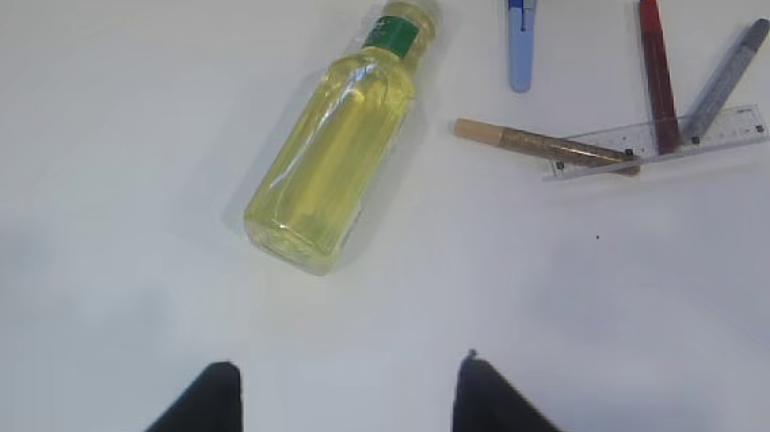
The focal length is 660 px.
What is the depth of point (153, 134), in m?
0.461
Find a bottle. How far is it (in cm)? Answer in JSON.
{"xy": [339, 137], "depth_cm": 40.5}
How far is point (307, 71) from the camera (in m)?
0.484
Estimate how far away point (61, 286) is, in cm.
42.4
